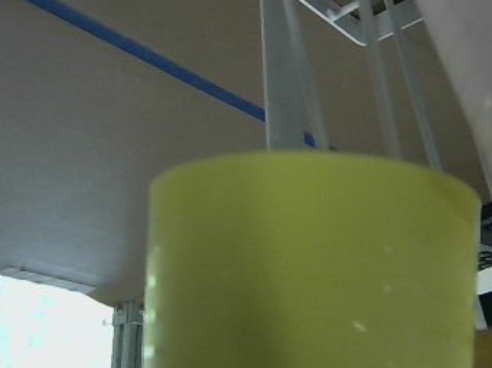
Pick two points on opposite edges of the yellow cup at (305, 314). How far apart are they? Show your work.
True size ≈ 4.9 cm
Edge pixels: (145, 314), (473, 314)
Size in the image = 473 - 145 = 328 px
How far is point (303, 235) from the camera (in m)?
0.085
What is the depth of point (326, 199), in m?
0.086
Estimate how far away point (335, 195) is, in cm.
8.6
